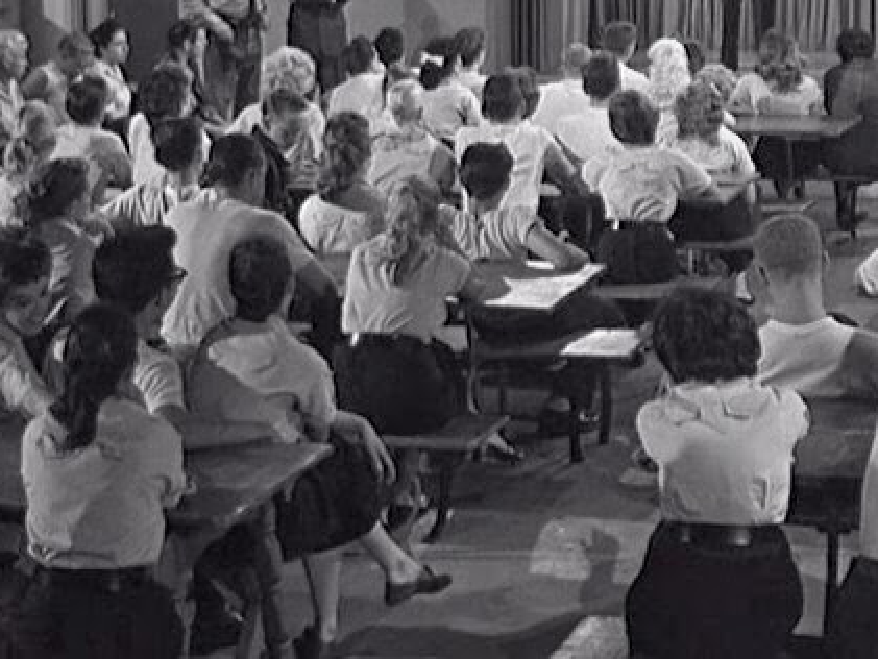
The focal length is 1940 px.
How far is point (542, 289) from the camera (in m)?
5.719
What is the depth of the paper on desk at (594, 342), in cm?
608.4
